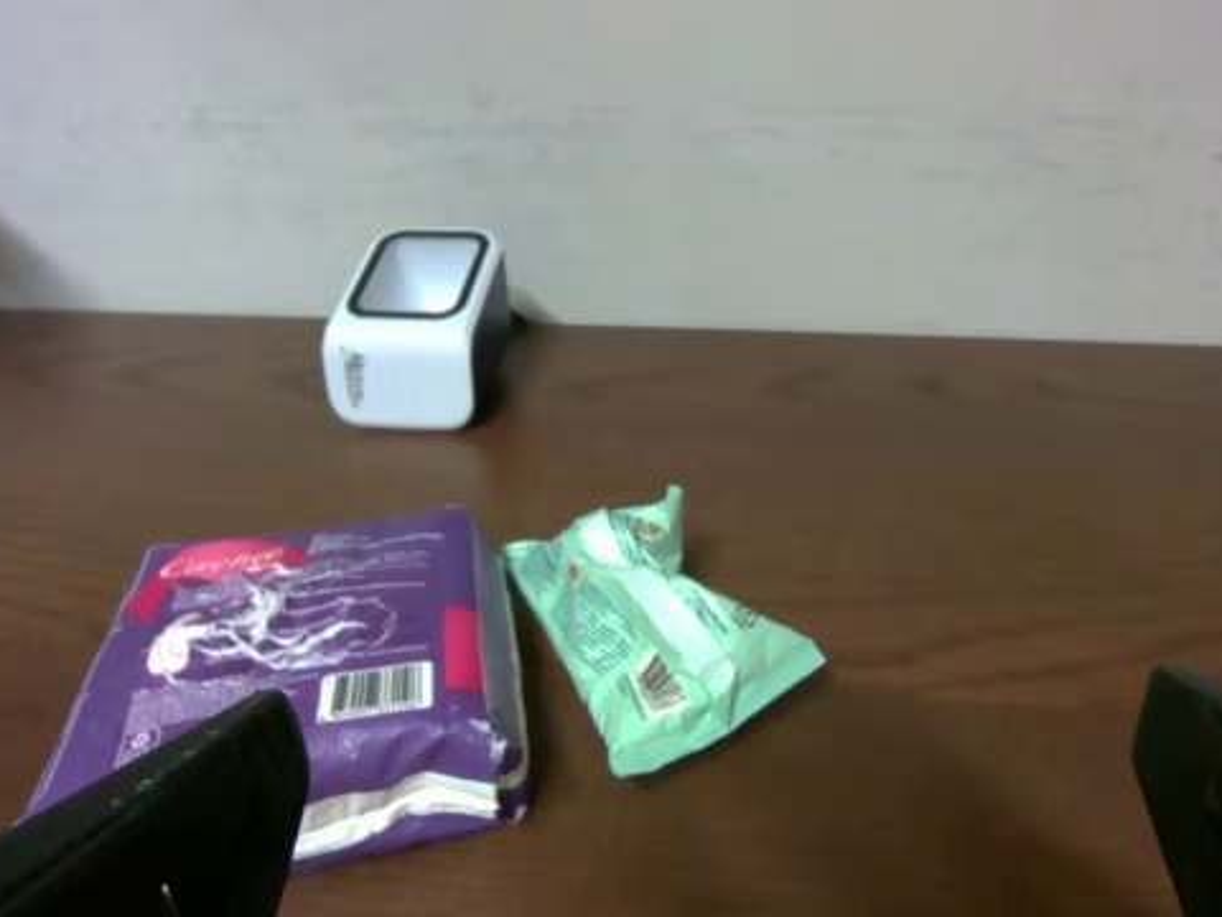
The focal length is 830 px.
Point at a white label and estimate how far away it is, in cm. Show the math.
Position in the image: (372, 691)
Edges: (321, 700), (432, 683)
Apparent span = √((432 − 321)² + (700 − 683)²) = 112 px
Actual span ≈ 3.2 cm
Depth = focal length × actual span / apparent span = 830 × 3.2 / 112 = 23.7 cm
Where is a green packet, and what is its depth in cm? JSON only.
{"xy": [678, 661], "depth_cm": 28.5}
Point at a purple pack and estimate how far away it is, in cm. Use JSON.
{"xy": [350, 615], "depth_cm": 26.7}
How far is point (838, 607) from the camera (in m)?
0.355
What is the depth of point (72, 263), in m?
0.634
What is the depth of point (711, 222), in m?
0.572
